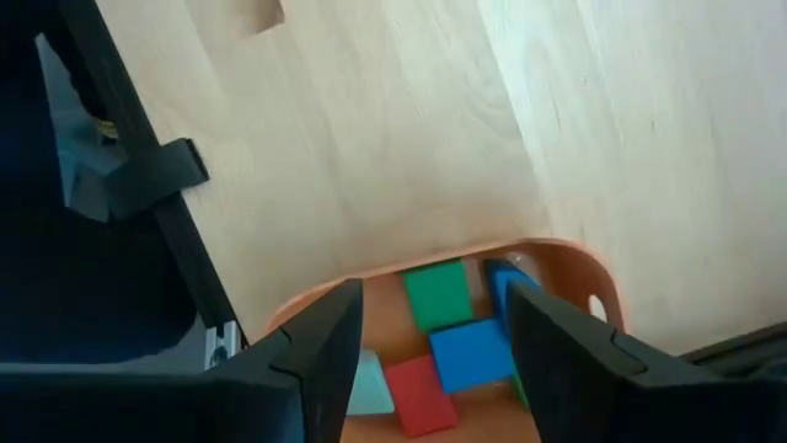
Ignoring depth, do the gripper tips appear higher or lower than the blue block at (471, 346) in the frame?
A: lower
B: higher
B: higher
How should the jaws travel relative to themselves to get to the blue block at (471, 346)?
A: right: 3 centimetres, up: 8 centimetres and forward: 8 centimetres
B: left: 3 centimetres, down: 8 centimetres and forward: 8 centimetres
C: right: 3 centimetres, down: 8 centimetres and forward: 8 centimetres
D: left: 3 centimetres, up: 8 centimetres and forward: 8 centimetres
C: right: 3 centimetres, down: 8 centimetres and forward: 8 centimetres
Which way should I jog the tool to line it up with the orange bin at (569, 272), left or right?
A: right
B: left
A: right
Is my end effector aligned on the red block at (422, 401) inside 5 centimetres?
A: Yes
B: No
B: No
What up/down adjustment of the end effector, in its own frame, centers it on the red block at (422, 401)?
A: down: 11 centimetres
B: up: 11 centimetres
A: down: 11 centimetres
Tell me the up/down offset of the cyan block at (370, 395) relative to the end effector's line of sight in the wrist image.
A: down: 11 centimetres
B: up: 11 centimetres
A: down: 11 centimetres
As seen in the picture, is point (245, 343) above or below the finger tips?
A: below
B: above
A: below
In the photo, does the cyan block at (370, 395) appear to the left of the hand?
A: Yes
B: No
A: Yes
